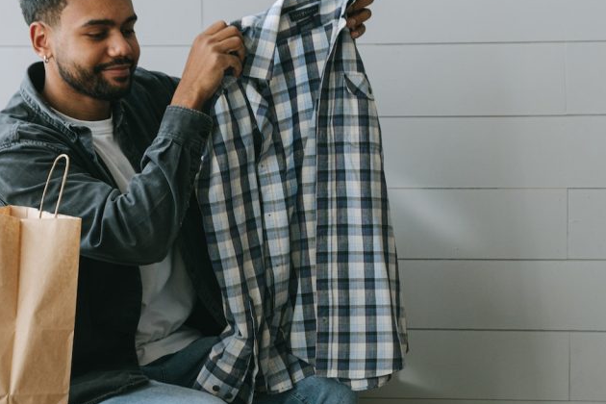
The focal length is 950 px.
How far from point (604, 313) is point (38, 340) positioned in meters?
1.33

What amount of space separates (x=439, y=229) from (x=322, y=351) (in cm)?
53

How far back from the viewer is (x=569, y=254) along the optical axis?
2.18 metres

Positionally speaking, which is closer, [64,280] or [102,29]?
[64,280]

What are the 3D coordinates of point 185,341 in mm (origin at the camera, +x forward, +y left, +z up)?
(1905, 236, -281)

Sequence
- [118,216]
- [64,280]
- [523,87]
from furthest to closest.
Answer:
[523,87] → [118,216] → [64,280]

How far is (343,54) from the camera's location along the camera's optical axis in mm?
1873

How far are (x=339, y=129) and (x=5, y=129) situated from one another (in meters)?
0.63

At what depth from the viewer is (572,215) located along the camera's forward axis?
217 cm

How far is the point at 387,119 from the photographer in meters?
2.23

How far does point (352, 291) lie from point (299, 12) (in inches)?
21.8

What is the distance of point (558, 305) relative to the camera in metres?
2.19

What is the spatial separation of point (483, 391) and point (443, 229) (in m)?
0.40

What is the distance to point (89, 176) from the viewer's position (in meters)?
1.81

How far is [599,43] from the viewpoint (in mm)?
2139

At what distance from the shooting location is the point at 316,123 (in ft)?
6.12

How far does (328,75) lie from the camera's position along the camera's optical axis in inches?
74.1

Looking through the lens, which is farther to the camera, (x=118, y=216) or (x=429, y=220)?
(x=429, y=220)

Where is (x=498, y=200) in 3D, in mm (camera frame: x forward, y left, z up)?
(2200, -458, 4)

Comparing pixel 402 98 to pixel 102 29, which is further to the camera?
pixel 402 98

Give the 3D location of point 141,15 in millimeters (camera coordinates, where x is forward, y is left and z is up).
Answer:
(2293, 380, 439)

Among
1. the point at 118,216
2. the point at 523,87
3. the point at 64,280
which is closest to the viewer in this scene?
the point at 64,280

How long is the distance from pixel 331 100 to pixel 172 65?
56 cm
